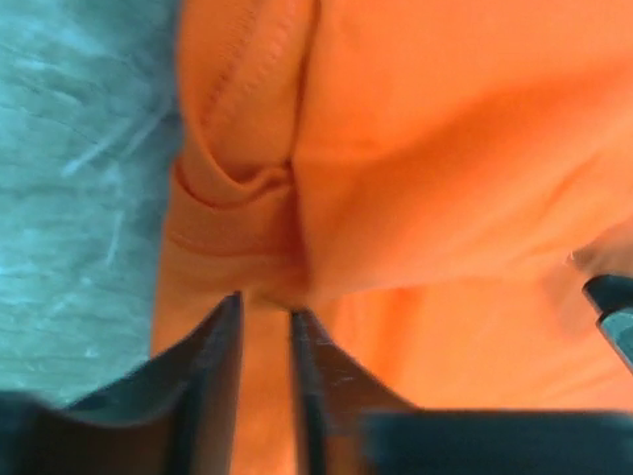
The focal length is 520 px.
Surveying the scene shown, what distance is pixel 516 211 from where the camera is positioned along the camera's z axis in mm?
177

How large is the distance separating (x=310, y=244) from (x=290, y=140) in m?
0.031

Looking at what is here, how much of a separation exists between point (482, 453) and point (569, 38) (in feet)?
0.567

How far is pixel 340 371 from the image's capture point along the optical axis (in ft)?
0.300

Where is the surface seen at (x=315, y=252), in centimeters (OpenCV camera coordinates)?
(0.0, 0.5, 15.5)

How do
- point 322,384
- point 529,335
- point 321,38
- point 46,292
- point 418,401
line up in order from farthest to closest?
point 529,335, point 418,401, point 46,292, point 321,38, point 322,384

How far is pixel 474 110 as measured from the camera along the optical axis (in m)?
0.166

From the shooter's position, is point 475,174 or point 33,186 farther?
point 475,174

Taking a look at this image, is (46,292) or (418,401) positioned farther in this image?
(418,401)

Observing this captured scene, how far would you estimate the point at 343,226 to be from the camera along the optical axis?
154 millimetres

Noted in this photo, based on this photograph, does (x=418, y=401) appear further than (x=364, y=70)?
Yes

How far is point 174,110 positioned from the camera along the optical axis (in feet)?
0.459

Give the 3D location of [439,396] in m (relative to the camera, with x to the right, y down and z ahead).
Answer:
(0.068, 0.088, 0.289)

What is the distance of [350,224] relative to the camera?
15.4 cm

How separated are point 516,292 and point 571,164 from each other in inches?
3.99

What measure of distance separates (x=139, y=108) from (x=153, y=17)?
24mm

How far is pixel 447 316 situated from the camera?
25.1 cm

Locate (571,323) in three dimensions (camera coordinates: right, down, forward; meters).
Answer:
(0.151, 0.052, 0.314)

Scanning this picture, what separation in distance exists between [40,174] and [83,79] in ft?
0.095

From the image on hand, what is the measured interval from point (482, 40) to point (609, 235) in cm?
16.6

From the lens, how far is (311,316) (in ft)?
0.418

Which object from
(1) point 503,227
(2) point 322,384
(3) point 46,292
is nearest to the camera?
(2) point 322,384

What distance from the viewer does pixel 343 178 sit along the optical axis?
0.510 ft
